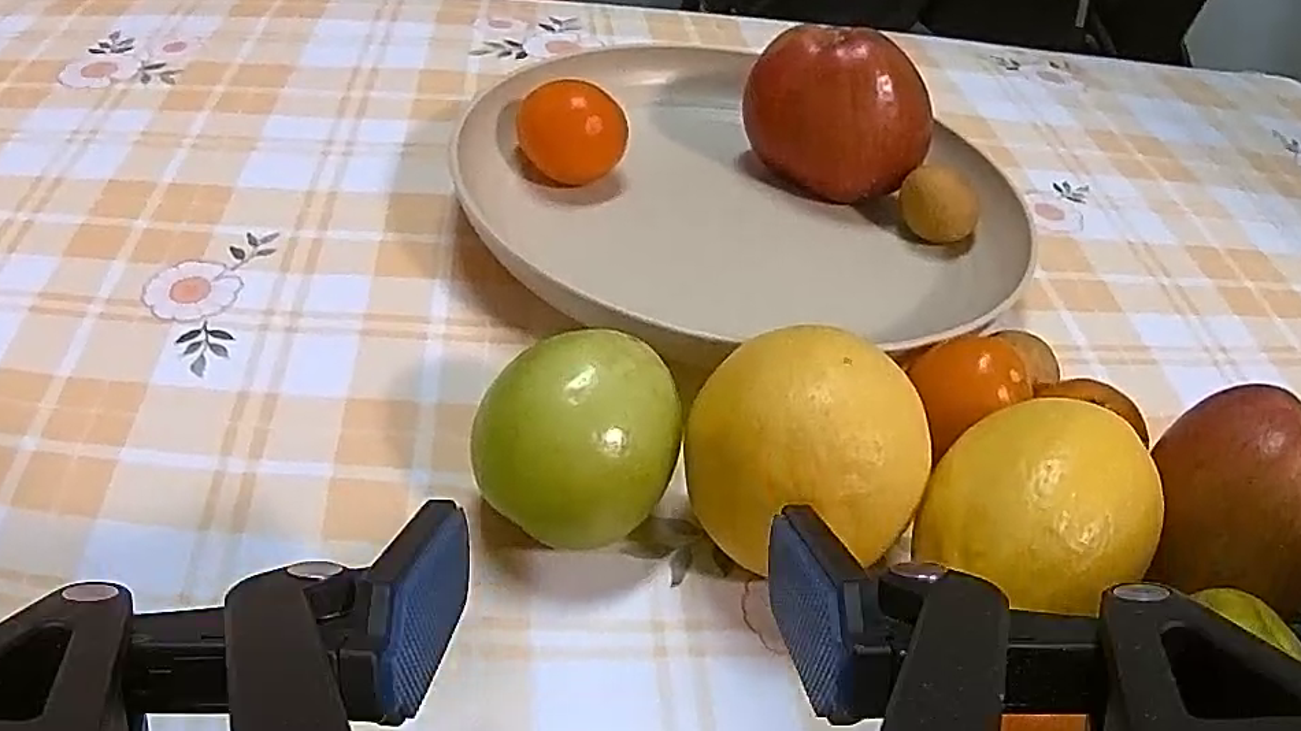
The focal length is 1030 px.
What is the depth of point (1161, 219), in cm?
39.9
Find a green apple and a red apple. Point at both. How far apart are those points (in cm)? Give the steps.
Green apple: pixel (577, 429), depth ≈ 21.3 cm
Red apple: pixel (836, 107), depth ≈ 34.3 cm
Difference across the image ≈ 12.4 cm
Depth difference = 34.3 − 21.3 = 13.0 cm
Total distance = √(difference across the image² + depth difference²) = √(12.4² + 13.0²) = 18.0 cm
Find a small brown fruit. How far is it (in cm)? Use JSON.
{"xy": [934, 200], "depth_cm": 34.1}
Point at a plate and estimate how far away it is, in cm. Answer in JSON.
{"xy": [690, 249], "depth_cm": 33.2}
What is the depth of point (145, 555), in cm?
21.3
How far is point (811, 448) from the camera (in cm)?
20.2
